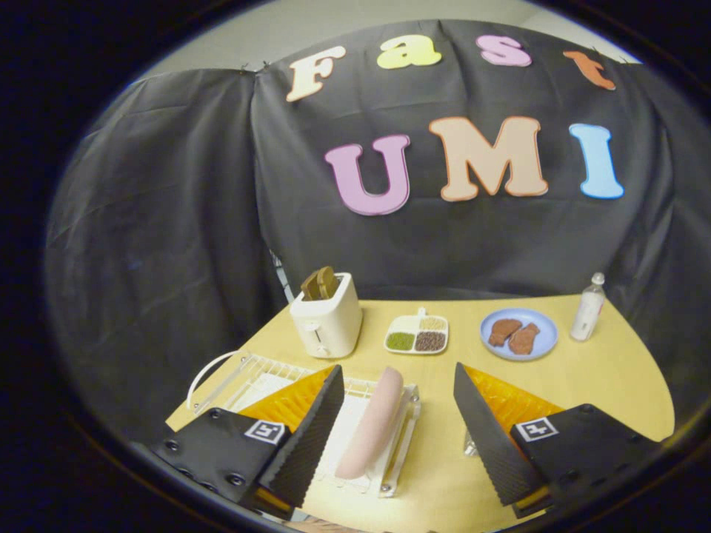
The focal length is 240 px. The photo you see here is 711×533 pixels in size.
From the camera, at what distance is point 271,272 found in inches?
39.87

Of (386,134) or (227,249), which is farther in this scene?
(227,249)

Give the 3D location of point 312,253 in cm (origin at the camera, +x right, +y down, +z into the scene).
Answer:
(-17.9, -6.2, 99.8)

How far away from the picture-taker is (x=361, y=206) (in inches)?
33.41

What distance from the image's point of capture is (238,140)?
79.7 cm

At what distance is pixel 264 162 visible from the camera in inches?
33.55

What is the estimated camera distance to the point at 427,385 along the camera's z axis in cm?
41.7

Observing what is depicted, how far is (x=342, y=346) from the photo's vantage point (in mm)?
542

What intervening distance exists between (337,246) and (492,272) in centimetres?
59.2

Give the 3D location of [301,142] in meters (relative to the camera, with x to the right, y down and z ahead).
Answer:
(-0.238, -0.543, 0.810)

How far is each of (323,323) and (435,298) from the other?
532 millimetres

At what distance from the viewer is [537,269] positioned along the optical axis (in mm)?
652

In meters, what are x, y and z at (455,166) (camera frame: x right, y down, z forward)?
(0.300, -0.374, 0.663)

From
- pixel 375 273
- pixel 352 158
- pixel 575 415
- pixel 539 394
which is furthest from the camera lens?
pixel 375 273

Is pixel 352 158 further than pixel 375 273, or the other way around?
pixel 375 273

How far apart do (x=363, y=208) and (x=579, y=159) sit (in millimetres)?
789

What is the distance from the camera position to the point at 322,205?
894 millimetres

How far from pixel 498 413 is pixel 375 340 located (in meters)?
0.56

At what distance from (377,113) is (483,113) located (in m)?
0.36

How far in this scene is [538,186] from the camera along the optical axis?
1.841 ft

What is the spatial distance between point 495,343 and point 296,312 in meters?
0.46

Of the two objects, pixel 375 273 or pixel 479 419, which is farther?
pixel 375 273

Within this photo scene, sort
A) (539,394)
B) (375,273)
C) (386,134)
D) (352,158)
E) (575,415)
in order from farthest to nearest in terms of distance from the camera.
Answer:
(375,273)
(352,158)
(386,134)
(539,394)
(575,415)
